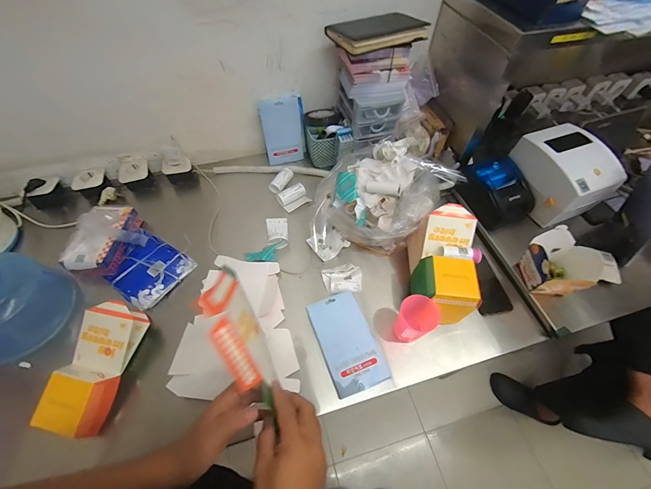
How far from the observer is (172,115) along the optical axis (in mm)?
858

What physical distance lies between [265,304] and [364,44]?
63.6cm

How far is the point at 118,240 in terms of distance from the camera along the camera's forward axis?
71.8cm

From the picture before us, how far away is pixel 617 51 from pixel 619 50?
0.011m

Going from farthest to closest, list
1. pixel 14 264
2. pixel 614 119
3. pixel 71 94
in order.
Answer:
pixel 614 119, pixel 71 94, pixel 14 264

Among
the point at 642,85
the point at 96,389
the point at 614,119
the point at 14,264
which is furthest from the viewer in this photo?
the point at 642,85

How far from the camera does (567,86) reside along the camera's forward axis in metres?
1.089

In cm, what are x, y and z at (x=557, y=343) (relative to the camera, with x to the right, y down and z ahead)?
(107.3, 45.7, 136.5)

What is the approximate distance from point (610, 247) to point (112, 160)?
4.663 feet

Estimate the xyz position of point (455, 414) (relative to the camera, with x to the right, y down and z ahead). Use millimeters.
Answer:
(560, 734, 1277)

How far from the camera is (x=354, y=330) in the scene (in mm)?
656

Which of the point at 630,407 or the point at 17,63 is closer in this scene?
the point at 17,63

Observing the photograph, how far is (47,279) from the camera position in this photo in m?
0.680

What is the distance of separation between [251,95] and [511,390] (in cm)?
157.8

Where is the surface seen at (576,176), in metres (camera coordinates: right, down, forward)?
(0.611, -0.165, 0.719)

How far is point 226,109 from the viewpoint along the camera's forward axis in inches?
34.74

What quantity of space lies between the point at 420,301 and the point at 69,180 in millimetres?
1039

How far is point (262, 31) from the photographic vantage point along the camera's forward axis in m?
0.729

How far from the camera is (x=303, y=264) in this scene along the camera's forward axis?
77.5 centimetres

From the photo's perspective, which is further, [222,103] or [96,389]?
[222,103]

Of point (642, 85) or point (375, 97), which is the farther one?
point (642, 85)

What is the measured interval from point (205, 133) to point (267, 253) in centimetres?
45.7

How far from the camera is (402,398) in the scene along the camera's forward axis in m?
1.339
